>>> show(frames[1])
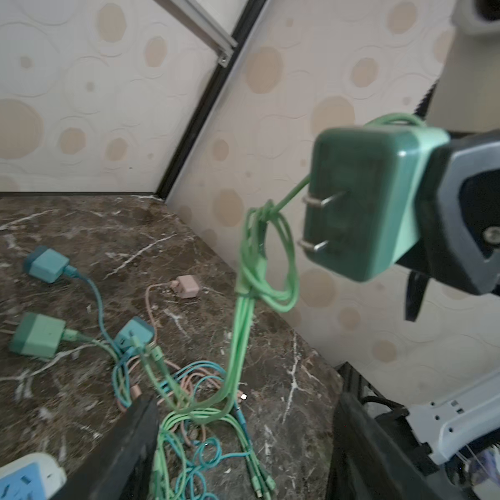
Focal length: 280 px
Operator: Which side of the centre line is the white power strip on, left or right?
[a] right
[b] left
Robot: b
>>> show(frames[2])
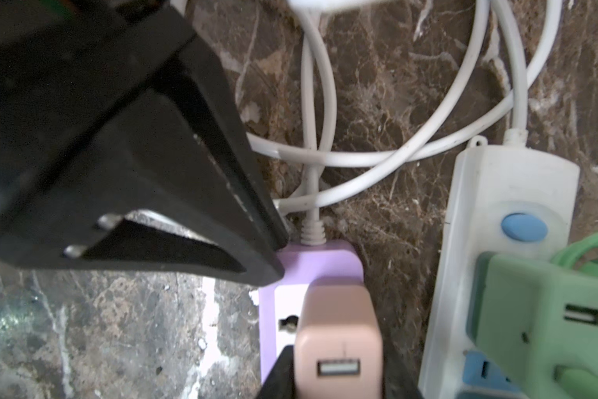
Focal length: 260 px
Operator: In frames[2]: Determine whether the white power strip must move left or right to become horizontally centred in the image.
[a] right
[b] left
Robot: b
